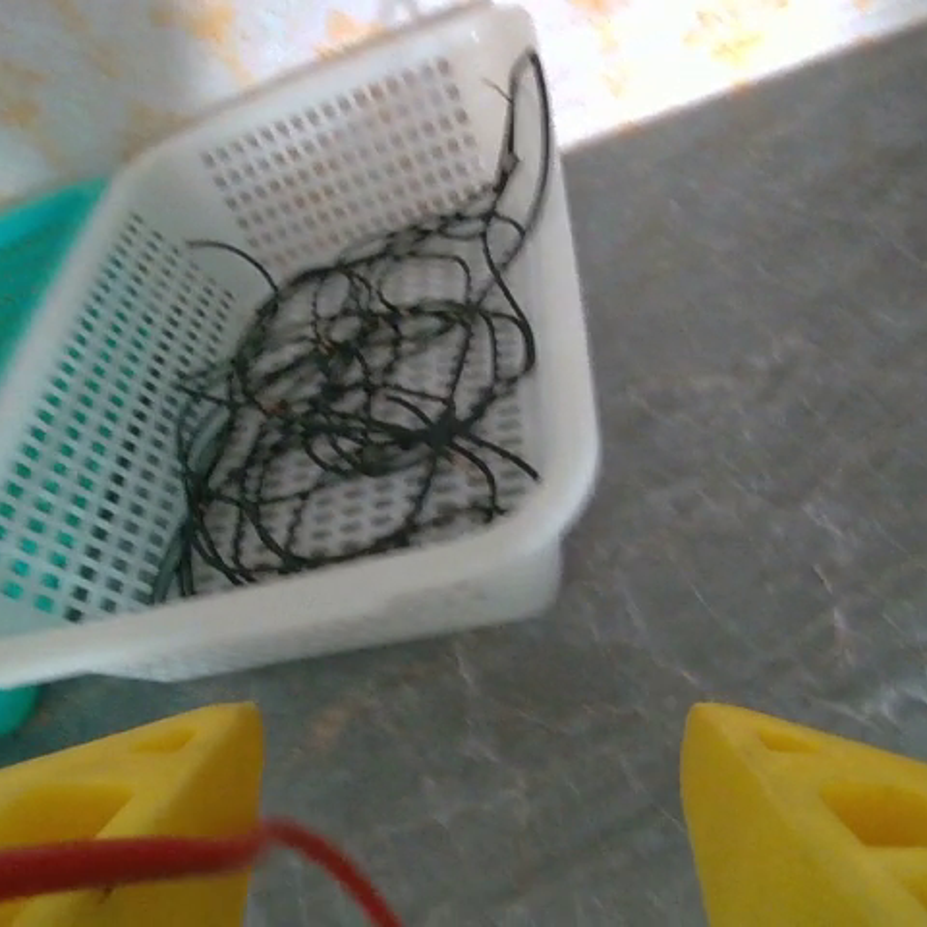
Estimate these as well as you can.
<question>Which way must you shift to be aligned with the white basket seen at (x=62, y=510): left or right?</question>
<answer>It's left for the white basket seen at (x=62, y=510).</answer>
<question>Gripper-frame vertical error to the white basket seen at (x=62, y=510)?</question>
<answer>The gripper should go 97 mm down.</answer>
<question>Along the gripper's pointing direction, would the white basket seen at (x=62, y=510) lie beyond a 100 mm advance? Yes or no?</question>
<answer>Yes.</answer>
